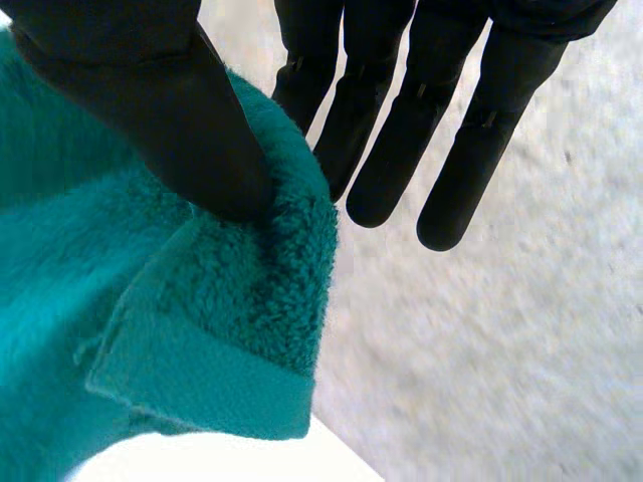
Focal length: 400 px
Give me the depth of the surface at 554,192. Looks like 60.8 cm.
75 cm — is the surface at 607,143 closer than that to the camera? Yes
What's the z-distance of the surface at 452,427 from the camera? Roughly 63.7 cm.
